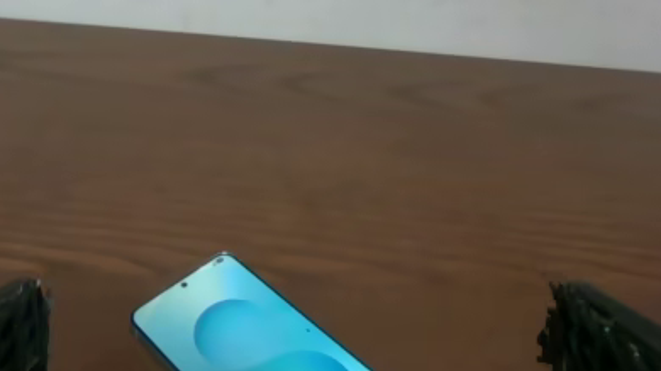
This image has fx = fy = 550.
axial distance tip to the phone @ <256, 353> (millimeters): 118
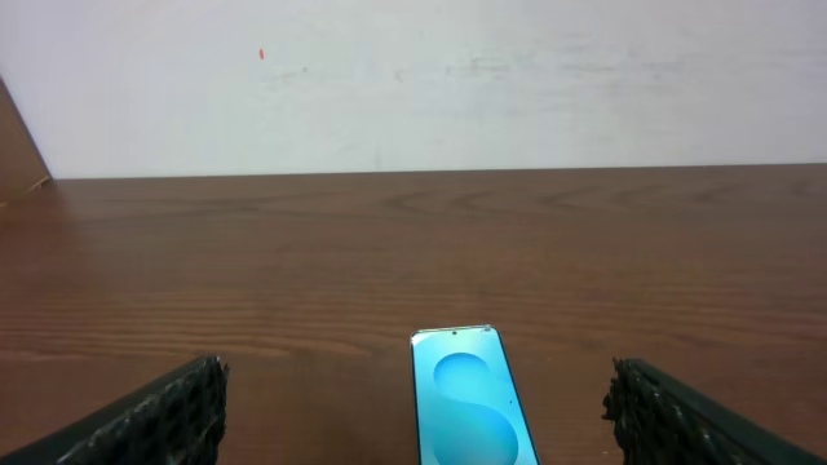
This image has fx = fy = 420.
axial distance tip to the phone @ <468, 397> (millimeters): 129
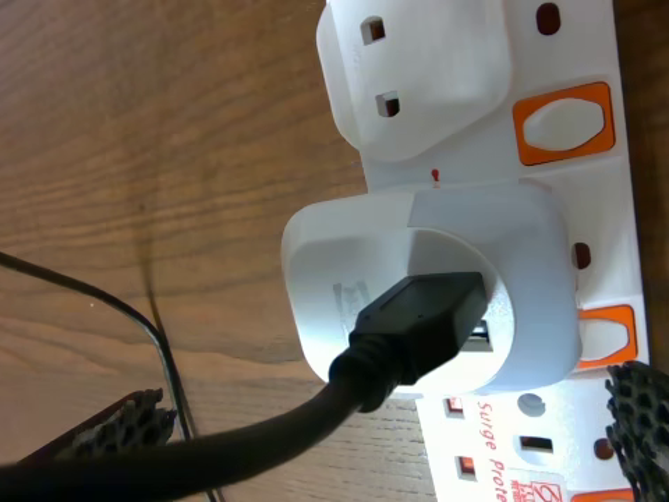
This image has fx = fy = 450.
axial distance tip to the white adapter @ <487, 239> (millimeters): 6
